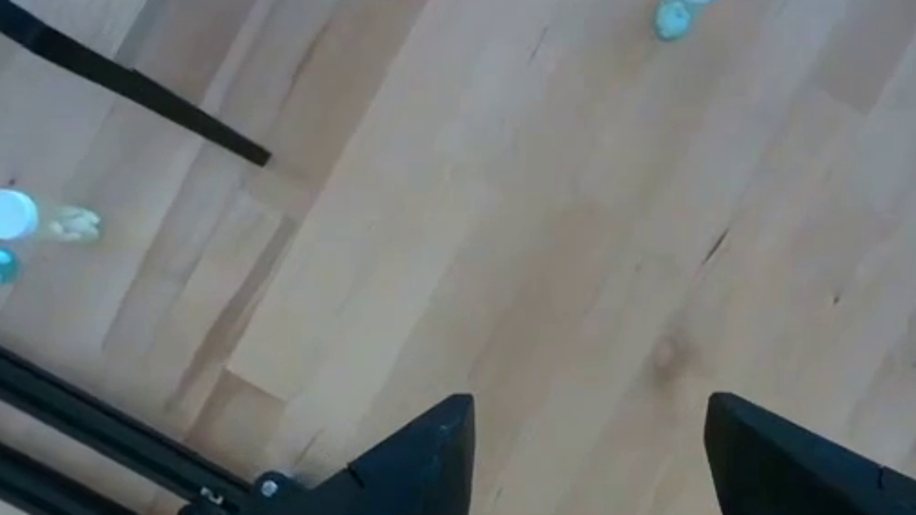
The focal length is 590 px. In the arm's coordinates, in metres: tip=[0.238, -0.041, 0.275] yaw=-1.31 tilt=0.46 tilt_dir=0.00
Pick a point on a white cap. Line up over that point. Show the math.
White cap: at (8, 209)
Going straight down, the gripper lands at: (492, 393)
Error right in the image ≈ -0.263 m
Error up in the image ≈ 0.099 m
Image right, in the arm's axes = (cos(yaw), sin(yaw)) = (cos(-1.31), sin(-1.31)) = (0.258, -0.966)
Image up, in the arm's axes = (-sin(yaw), cos(yaw)) = (0.966, 0.258)
Move = error right × image right + error up × image up = -0.263 × (0.258, -0.966) + 0.099 × (0.966, 0.258) = (0.028, 0.280) m
Goal = tip + move = (0.238, -0.041) + (0.028, 0.280) = (0.266, 0.239) m
Distance to move = √(0.028² + 0.280²) = 0.281 m
Lined up before moving (within 0.02 m)? 0.281 ≥ 0.02, so no
